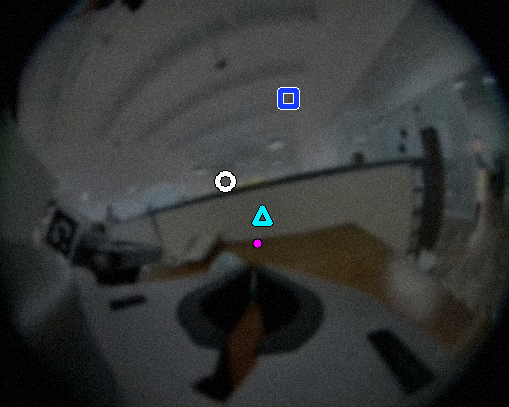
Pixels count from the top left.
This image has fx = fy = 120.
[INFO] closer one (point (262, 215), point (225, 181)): point (262, 215)
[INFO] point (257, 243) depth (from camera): 0.6 metres
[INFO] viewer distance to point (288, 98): 3.0 metres
